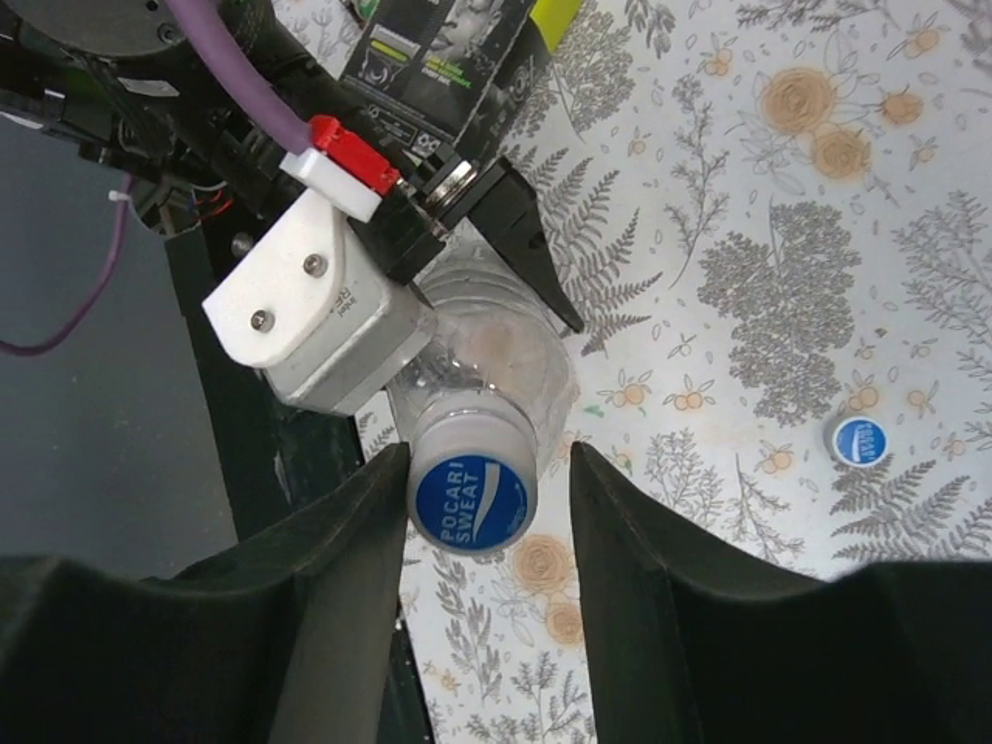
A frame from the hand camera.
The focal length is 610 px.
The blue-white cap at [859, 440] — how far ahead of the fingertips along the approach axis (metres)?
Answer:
It's 0.109m.
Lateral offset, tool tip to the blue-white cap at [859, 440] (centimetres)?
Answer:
I'd say 20.3cm right.
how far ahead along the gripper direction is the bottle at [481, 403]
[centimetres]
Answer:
0.8cm ahead.
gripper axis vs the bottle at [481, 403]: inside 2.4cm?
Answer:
Yes
